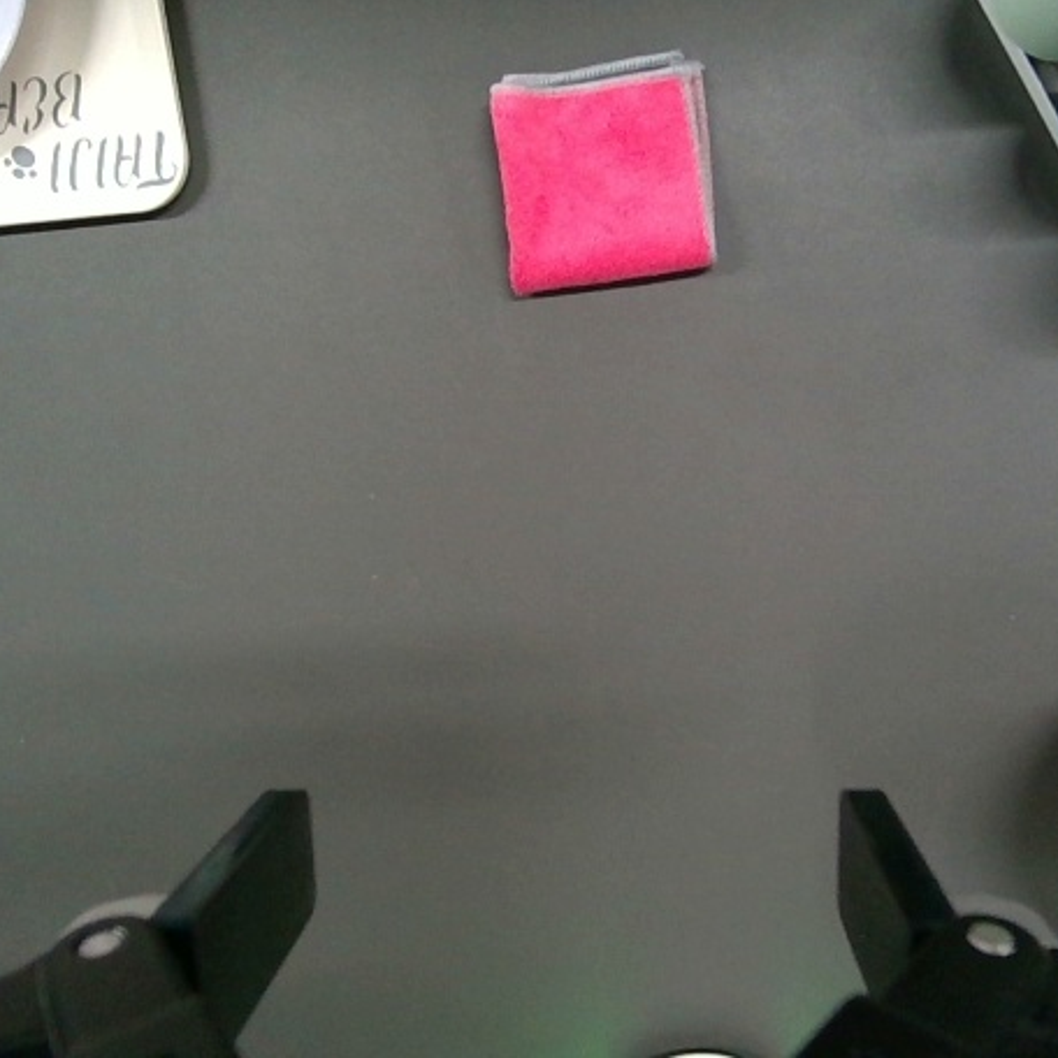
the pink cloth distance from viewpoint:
507 millimeters
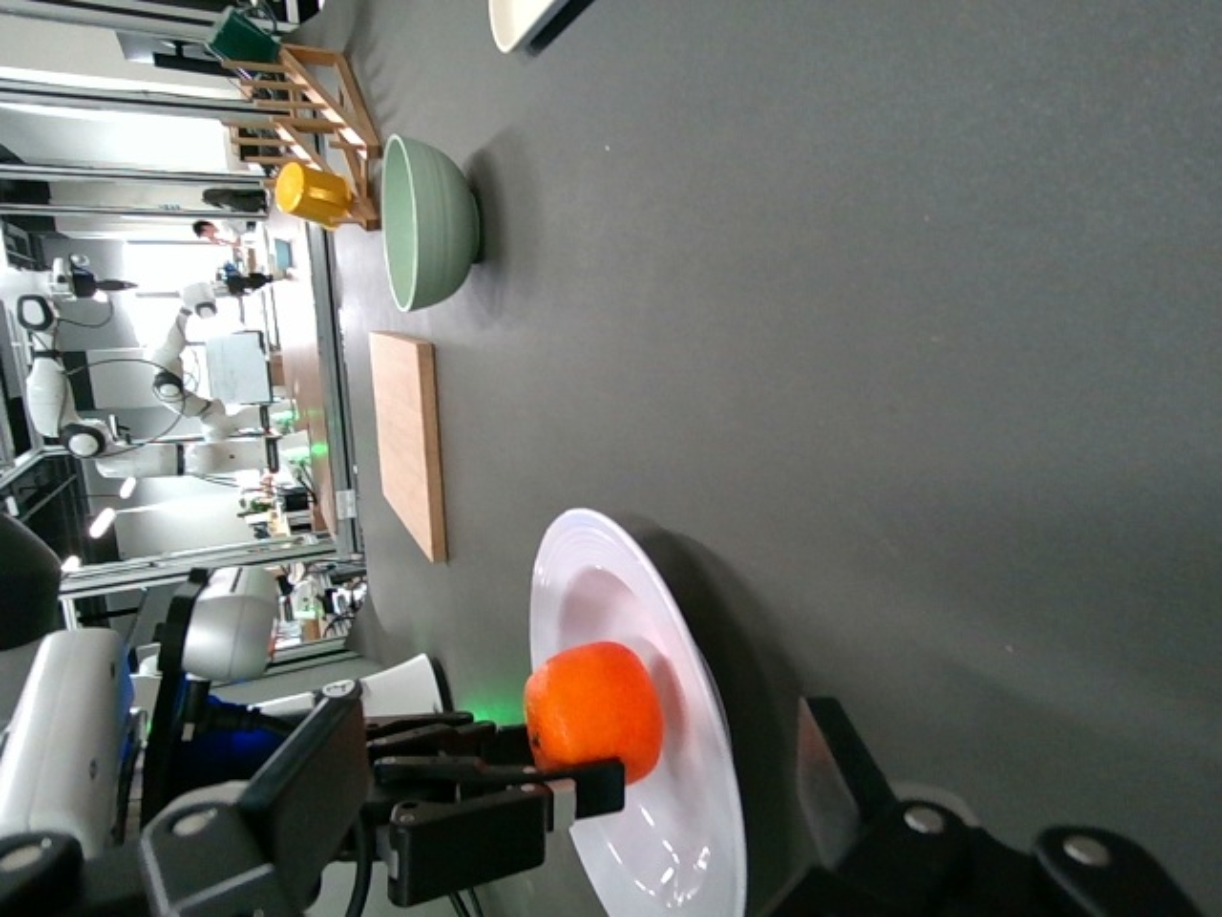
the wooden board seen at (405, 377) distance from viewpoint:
828 millimeters
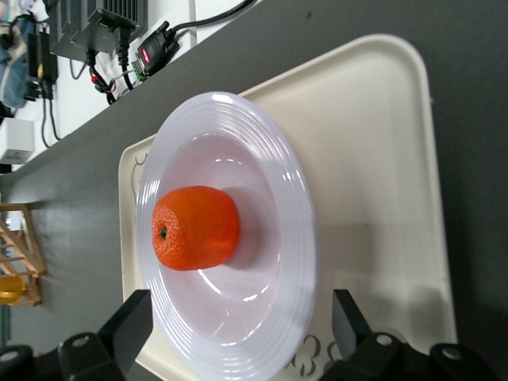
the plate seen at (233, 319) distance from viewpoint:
252 millimeters
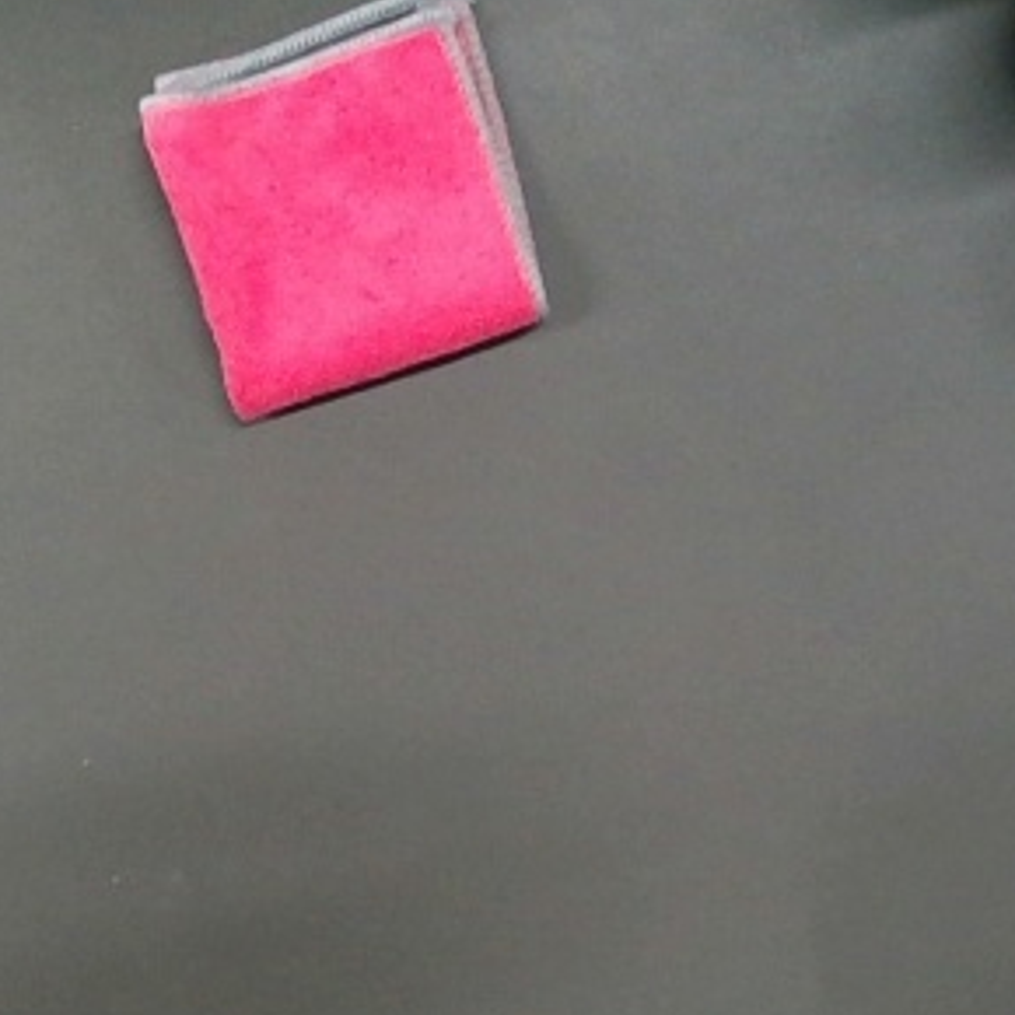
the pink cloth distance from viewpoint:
472 millimeters
